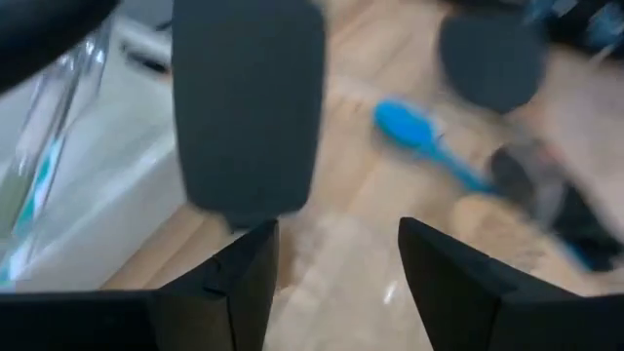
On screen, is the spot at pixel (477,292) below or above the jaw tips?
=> Below
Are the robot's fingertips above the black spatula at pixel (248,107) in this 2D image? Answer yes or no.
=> No
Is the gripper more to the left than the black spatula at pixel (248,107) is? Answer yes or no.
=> No
